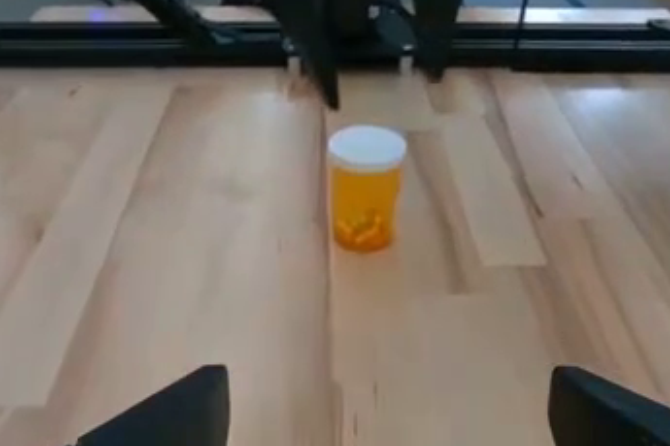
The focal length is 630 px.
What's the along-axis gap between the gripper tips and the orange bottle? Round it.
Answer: It's 10 inches.
